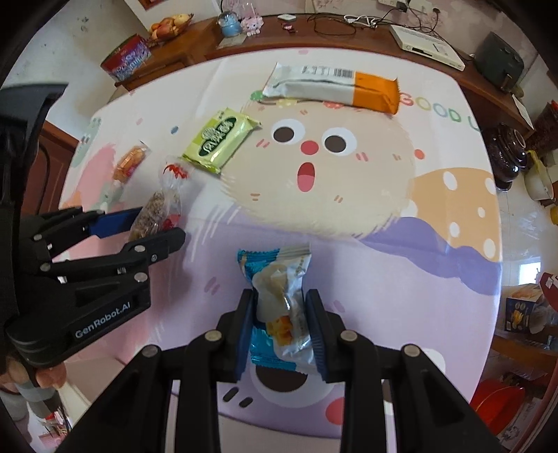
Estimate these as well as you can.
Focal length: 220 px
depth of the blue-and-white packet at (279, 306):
10.0 cm
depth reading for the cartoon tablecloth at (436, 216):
13.6 cm
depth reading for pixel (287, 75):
15.9 cm
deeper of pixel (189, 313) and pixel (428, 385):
Pixel (189, 313)
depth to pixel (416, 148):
14.6 cm
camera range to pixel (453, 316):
12.2 cm
